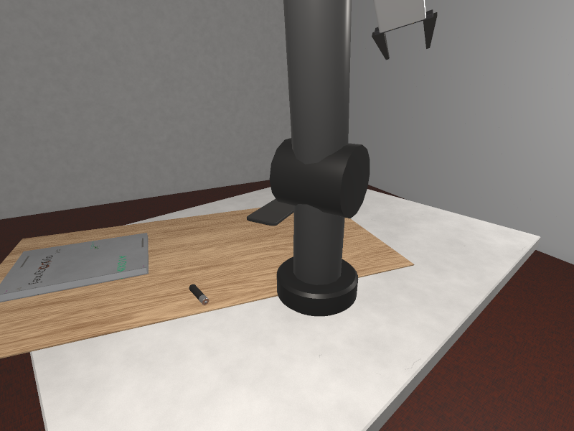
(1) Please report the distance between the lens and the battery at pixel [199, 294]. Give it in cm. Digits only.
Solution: 45.0
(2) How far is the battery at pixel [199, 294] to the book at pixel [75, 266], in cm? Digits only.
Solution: 22.6
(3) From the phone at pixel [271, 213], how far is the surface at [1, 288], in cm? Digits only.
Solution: 47.1
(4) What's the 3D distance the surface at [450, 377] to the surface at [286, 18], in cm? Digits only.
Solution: 145.8
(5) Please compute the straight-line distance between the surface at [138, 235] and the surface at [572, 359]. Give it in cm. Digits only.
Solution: 178.8
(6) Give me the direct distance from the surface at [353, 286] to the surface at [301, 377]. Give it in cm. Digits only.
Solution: 13.9
